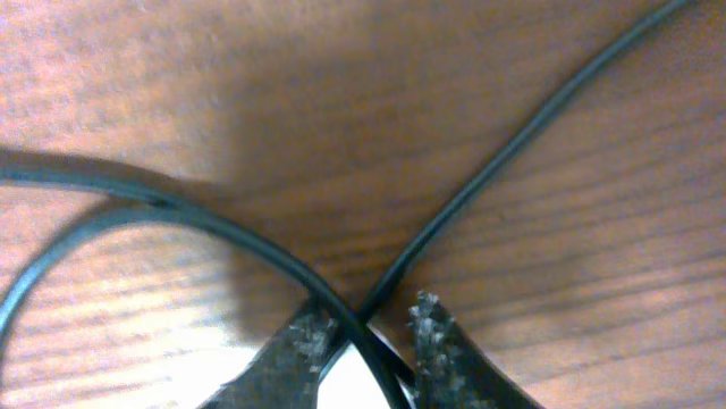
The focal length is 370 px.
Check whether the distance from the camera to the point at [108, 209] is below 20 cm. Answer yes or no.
Yes
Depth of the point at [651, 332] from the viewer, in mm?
98
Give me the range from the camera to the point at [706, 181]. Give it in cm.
9.2
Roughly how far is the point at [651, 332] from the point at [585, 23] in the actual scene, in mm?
82
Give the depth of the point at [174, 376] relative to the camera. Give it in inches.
3.9
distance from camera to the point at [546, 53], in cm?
8.8
